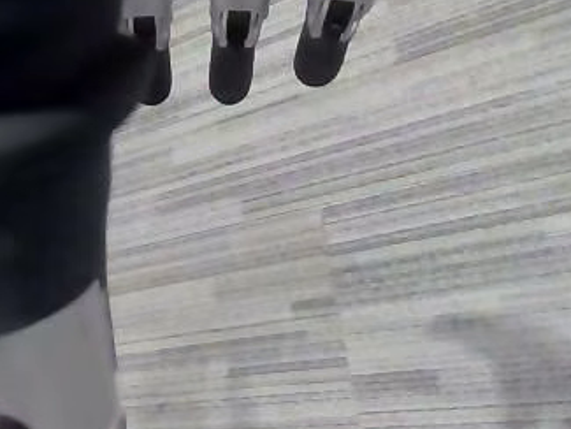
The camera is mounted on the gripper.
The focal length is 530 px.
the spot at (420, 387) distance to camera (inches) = 23.1
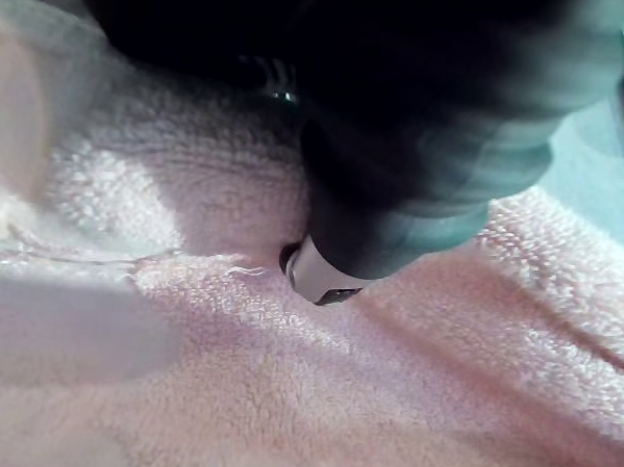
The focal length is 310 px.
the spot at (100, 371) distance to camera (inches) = 4.8
